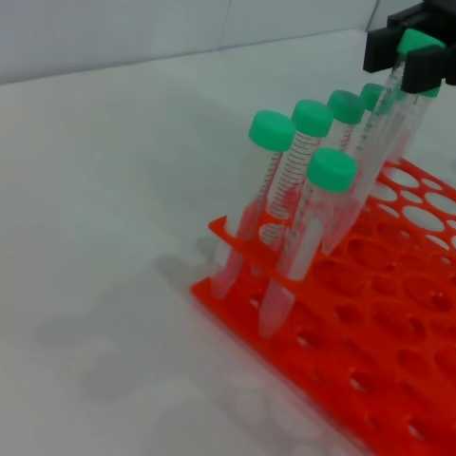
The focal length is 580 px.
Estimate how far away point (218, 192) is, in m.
0.424
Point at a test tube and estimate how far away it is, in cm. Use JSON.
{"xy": [273, 130], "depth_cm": 25.8}
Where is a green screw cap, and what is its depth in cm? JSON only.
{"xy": [332, 168], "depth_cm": 24.5}
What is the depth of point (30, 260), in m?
0.313
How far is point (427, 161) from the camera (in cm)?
58.4
